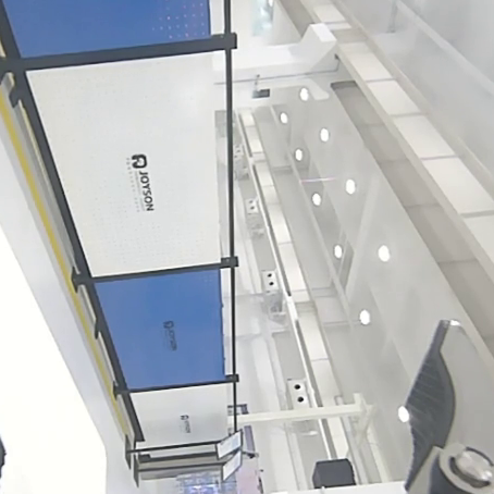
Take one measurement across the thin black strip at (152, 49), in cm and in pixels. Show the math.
Physical size ≈ 86.1 cm
Opposite edges: (5, 67), (236, 40)
Size in the image = √((236 - 5)² + (67 - 40)²) = 233 px
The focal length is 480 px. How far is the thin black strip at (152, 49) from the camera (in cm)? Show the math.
Distance from the camera = focal length × physical size / size in the image = 480 × 86.1 / 233 = 177.4 cm
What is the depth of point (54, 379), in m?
0.681
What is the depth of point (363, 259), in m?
5.154
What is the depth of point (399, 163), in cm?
492.2
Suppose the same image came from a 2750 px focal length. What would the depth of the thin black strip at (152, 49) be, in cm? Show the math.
Distance from the camera = focal length × physical size / size in the image = 2750 × 86.1 / 233 = 1016.2 cm
